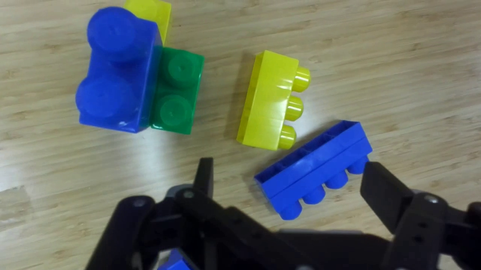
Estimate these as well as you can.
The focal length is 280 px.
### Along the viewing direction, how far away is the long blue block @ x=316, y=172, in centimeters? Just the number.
28.1

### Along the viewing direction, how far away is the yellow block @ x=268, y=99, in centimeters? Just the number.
26.5

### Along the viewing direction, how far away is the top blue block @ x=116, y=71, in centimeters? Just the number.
15.4

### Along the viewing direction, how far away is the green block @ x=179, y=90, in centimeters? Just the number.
20.5

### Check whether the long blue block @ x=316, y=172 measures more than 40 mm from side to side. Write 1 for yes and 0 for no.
1

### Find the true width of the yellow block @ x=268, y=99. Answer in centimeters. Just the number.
5.8

